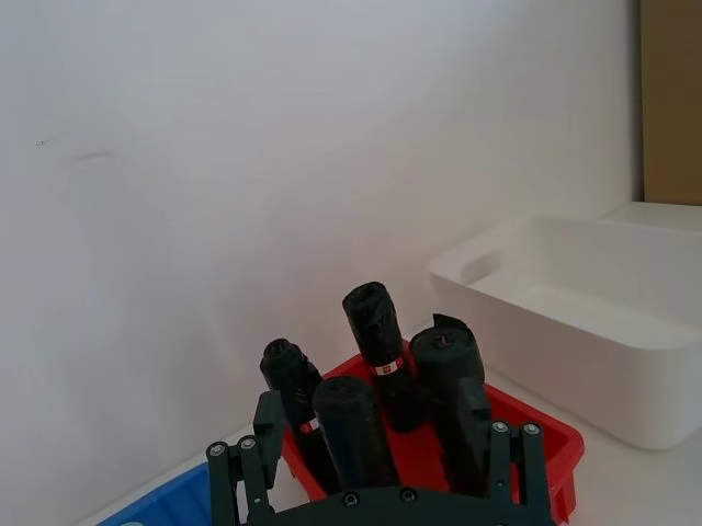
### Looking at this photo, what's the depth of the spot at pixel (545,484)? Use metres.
0.142 metres

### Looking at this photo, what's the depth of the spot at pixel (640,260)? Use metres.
0.486 metres

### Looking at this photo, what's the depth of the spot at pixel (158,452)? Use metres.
0.489 metres

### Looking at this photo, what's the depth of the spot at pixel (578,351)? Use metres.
0.359 metres

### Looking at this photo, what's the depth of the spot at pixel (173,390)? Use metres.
0.486 metres

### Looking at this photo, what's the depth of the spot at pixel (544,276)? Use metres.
0.611 metres

